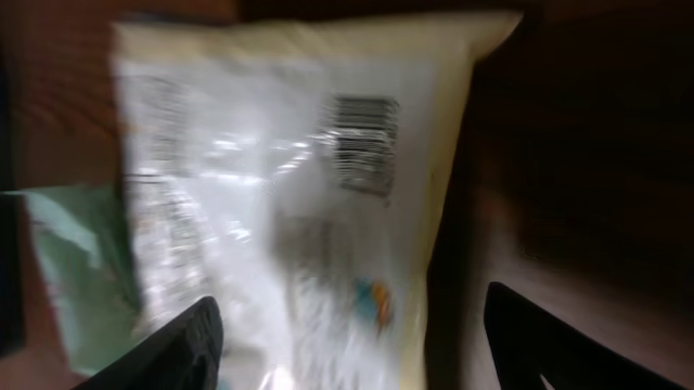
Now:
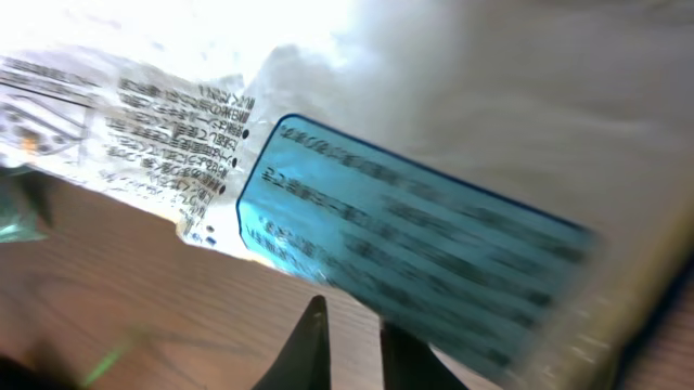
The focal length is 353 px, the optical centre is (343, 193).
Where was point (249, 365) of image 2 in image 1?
out of view
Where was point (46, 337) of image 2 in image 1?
out of view
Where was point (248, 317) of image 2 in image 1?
out of view
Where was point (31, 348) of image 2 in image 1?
out of view
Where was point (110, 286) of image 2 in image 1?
out of view
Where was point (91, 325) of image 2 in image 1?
out of view
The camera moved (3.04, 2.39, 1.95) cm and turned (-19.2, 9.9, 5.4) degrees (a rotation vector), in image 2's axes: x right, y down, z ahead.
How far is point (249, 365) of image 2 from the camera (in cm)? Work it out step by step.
Same point in image 1: out of view, so can't triangulate
Estimated depth ~ 20.3 cm
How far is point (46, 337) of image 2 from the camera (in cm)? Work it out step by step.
Same point in image 1: out of view, so can't triangulate
Estimated depth ~ 30.9 cm
